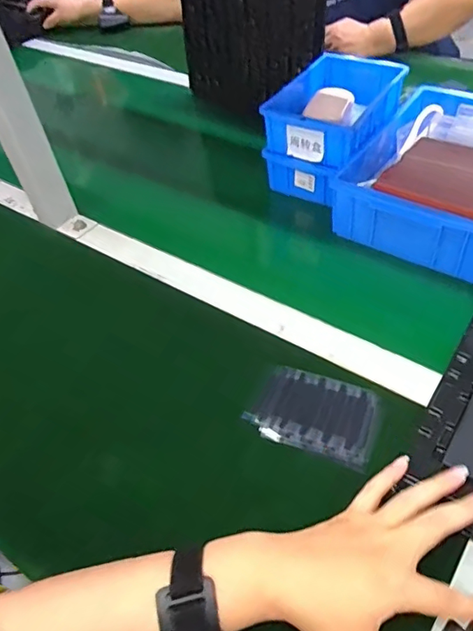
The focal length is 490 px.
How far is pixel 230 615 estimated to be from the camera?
0.994 feet

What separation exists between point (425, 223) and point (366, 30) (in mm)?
613

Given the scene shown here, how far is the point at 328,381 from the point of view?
0.477 metres

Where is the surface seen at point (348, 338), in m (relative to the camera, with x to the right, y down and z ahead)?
(0.121, 0.025, 0.521)

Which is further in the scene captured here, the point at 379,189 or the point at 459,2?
the point at 459,2

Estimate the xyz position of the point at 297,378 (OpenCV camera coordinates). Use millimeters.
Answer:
(61, 62, 482)

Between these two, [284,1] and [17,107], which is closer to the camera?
[17,107]

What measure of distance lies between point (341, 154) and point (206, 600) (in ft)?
1.662

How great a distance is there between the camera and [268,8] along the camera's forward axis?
75.7cm

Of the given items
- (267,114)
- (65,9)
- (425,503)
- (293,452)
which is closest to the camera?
(425,503)

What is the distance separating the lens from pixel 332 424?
0.444m

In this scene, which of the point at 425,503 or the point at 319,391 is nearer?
the point at 425,503

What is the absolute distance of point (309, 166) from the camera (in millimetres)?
653

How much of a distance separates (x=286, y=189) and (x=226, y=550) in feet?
1.646

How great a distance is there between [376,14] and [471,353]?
0.866 m

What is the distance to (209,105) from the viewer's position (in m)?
0.962

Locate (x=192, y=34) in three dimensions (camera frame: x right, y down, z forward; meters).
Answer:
(-0.079, -0.511, 0.895)

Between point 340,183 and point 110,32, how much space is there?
3.328 feet

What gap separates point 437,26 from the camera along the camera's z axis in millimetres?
939

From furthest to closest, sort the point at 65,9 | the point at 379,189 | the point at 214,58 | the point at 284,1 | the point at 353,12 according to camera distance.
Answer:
1. the point at 65,9
2. the point at 353,12
3. the point at 214,58
4. the point at 284,1
5. the point at 379,189

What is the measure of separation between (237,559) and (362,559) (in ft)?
0.268

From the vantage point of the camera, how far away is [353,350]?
0.511m

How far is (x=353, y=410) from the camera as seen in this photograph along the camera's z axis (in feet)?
1.482
